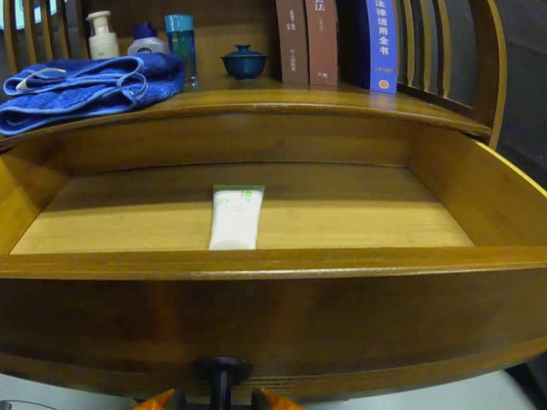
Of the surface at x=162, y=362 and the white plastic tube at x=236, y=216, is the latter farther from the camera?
yes
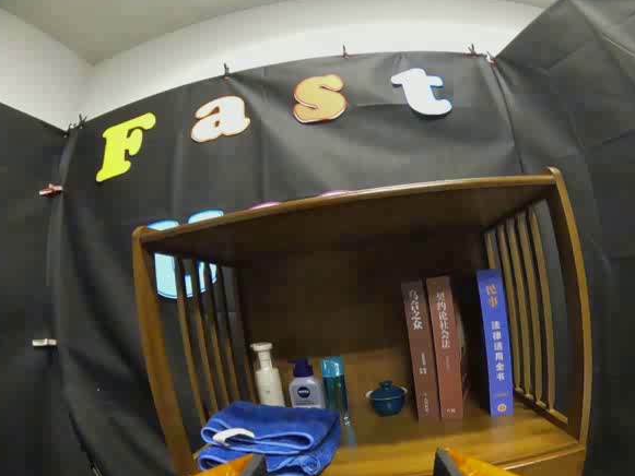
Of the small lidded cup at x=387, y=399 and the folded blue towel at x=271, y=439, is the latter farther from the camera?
no
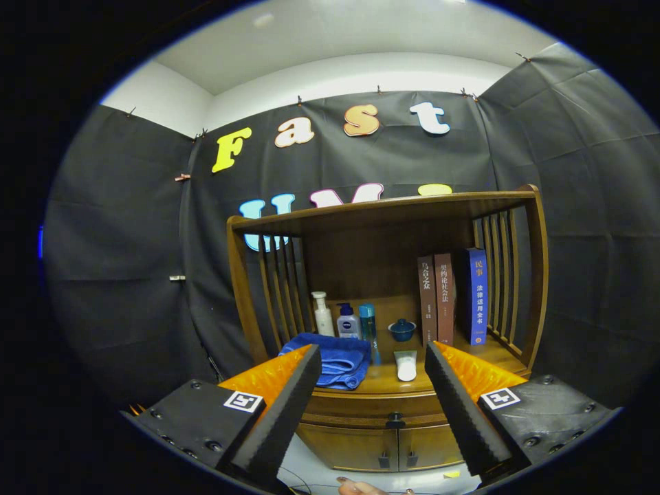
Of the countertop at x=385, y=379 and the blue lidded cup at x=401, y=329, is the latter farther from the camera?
yes
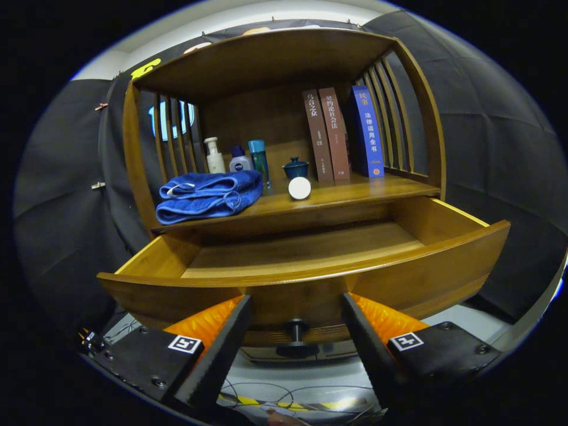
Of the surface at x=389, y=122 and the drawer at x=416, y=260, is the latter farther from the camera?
no
